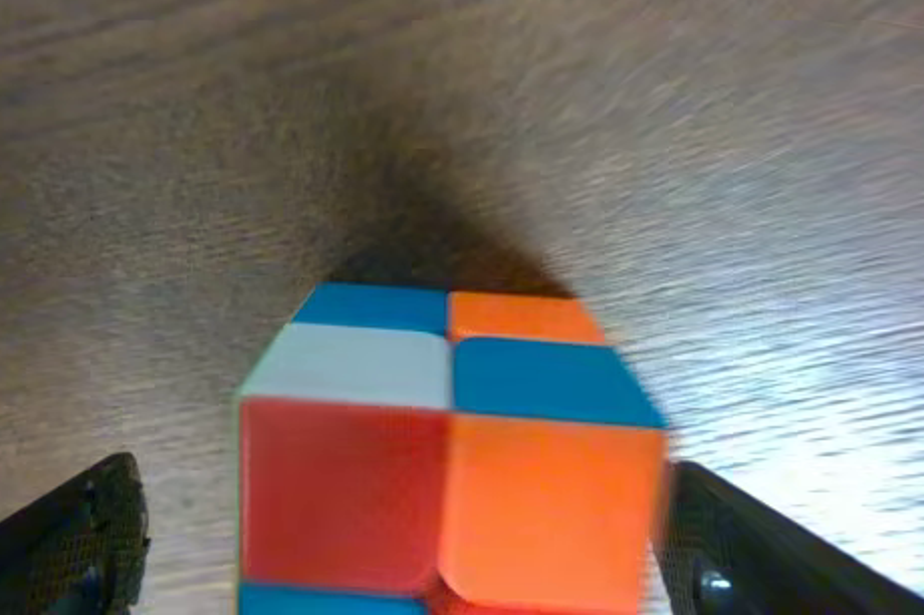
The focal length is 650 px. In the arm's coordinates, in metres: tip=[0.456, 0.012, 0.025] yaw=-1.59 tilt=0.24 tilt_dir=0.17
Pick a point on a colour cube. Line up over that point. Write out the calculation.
Colour cube: at (454, 427)
Where the gripper would land: (404, 490)
Gap right in the image ~ 0.007 m
Gap up in the image ~ 0.019 m
Image right, in the arm's axes = (cos(yaw), sin(yaw)) = (cos(-1.59), sin(-1.59)) = (-0.019, -1.000)
Image up, in the arm's axes = (-sin(yaw), cos(yaw)) = (1.000, -0.019)
Move = gap right * image right + gap up * image up = 0.007 * (-0.019, -1.000) + 0.019 * (1.000, -0.019) = (0.019, -0.007) m
Target = tip + move = (0.456, 0.012) + (0.019, -0.007) = (0.475, 0.005) m
Distance to move = sqrt(0.019**2 + (-0.007)**2) = 0.02025 m
Lined up to begin with (within 0.02 m)? 0.02025 >= 0.02, so no
